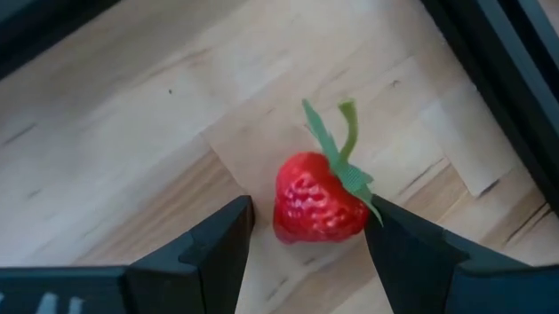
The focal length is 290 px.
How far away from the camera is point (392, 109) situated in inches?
4.53

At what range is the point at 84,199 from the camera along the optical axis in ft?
0.340

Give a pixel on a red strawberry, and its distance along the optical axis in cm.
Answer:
(320, 199), 9.2 cm

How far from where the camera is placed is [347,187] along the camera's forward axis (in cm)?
9.4

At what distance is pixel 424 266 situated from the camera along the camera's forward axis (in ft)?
0.216

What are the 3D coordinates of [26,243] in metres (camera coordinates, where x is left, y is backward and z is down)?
(0.091, -0.102, 0.031)

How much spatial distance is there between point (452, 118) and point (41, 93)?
15.6 centimetres

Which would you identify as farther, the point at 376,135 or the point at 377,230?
the point at 376,135

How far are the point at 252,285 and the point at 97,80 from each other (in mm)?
95

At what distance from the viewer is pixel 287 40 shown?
0.109m

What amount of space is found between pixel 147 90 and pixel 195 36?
0.087 ft

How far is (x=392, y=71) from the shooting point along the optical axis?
114mm

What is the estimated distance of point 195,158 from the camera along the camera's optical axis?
0.352 ft

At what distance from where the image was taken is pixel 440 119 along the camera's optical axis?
11.8 cm

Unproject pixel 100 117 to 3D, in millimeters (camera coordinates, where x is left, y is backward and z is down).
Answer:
(64, -103, -14)

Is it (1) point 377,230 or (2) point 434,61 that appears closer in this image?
(1) point 377,230

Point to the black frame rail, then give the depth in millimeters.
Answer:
[491,58], 106 millimeters

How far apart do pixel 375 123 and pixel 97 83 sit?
0.105 meters
